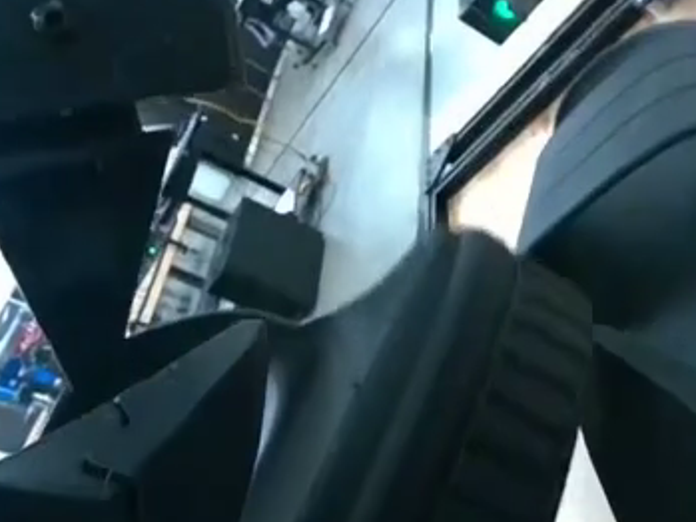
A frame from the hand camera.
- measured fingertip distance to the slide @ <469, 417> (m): 0.032
